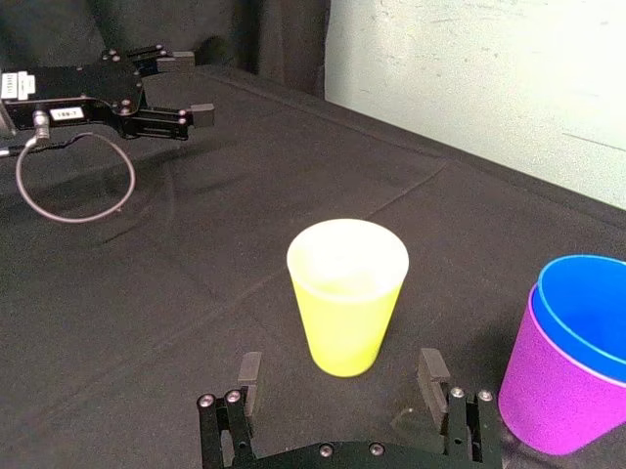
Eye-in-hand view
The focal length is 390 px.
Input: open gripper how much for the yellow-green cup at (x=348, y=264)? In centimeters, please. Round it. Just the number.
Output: 6
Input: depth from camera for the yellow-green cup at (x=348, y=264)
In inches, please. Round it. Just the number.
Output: 9
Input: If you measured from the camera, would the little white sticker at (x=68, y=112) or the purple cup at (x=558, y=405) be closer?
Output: purple cup
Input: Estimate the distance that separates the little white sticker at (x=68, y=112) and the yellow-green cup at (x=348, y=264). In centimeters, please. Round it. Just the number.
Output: 25
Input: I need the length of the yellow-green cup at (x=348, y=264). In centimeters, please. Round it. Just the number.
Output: 9
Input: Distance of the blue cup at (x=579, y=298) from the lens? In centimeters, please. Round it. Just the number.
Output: 20
